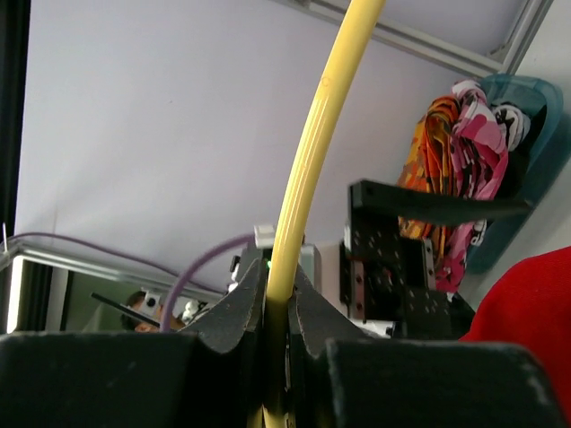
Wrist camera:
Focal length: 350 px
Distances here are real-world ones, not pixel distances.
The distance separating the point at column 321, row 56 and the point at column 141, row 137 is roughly 16.4 inches.
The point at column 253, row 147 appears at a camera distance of 30.7 inches.
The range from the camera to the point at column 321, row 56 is 27.9 inches.
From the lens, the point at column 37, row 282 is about 123.9 inches away.
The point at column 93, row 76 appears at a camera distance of 27.7 inches.
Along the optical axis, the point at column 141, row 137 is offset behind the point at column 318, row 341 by 27.1 inches.
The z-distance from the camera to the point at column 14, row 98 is 88.2 inches.
